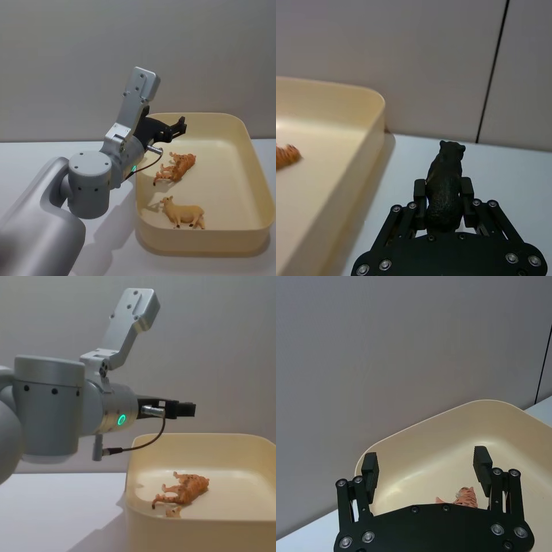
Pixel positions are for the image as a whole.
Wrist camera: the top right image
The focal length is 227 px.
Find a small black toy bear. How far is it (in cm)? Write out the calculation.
Position in the image: (444, 183)
Endpoints: (425, 186), (460, 187)
Apparent size = sqrt((460 - 425)^2 + (187 - 186)^2) = 35 px
Real size ≈ 2.5 cm
Distance = focal length * real size / apparent size = 227 * 2.5 / 35 = 16.2 cm
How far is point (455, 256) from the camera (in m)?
0.10
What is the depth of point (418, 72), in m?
0.34
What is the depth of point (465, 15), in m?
0.28
